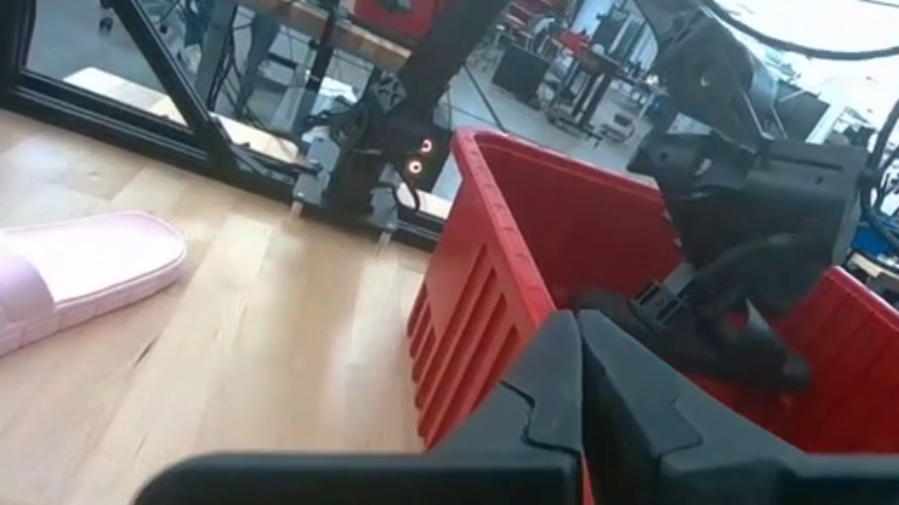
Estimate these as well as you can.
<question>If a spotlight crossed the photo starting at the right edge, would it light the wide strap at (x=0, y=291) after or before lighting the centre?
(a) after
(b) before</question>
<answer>a</answer>
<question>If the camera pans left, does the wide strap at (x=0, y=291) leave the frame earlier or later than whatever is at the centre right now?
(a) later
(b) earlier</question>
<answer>a</answer>
